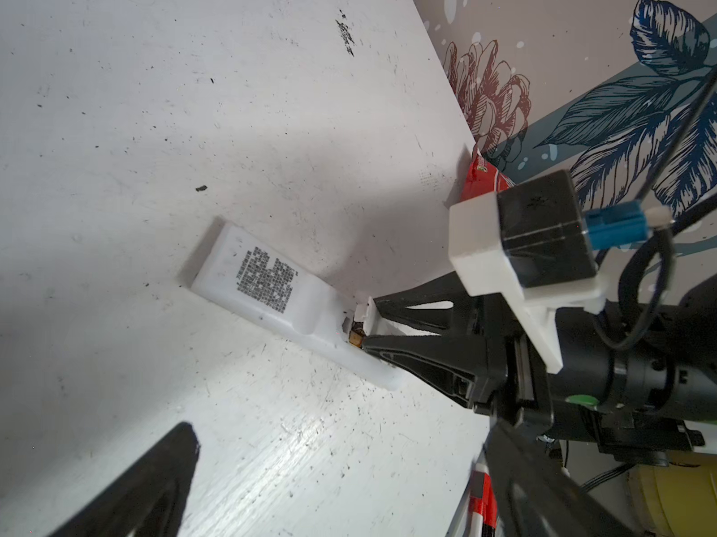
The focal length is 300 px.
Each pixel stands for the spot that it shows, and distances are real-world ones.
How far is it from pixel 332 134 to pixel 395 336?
21.4cm

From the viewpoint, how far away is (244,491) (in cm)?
17.4

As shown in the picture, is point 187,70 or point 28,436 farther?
point 187,70

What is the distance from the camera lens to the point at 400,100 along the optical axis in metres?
0.436

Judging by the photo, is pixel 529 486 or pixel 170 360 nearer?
pixel 529 486

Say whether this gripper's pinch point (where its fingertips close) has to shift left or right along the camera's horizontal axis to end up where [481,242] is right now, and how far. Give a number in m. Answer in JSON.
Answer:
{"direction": "right", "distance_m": 0.054}

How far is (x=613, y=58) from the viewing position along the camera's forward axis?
1.617ft

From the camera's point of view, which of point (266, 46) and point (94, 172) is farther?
point (266, 46)

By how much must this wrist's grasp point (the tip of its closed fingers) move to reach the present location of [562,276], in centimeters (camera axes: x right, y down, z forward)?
(8.3, -4.6, 2.3)

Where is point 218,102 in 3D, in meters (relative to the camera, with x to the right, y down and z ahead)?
(-0.111, -0.123, 0.230)

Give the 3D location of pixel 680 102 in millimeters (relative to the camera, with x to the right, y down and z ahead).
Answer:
(468, -227, 468)

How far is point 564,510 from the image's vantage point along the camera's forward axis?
65mm

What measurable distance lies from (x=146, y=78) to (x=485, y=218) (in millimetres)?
233

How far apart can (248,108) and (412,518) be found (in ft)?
1.130

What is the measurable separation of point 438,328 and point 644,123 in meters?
0.533

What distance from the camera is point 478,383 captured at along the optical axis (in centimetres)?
16.9

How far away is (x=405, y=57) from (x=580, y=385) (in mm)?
495

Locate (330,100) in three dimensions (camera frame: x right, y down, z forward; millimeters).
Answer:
(-31, -172, 327)

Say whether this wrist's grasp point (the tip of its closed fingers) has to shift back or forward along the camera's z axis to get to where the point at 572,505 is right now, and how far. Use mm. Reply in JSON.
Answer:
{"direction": "back", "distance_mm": 30}

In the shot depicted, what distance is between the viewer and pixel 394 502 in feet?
0.804

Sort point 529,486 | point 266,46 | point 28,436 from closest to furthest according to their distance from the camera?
point 529,486
point 28,436
point 266,46

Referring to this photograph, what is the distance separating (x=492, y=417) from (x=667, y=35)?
1.954 ft

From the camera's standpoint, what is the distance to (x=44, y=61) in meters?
0.159

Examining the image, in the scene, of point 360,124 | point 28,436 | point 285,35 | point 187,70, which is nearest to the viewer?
point 28,436

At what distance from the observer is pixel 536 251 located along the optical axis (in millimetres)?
111

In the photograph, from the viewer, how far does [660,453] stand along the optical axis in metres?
0.322

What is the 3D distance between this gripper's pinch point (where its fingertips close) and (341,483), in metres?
0.154
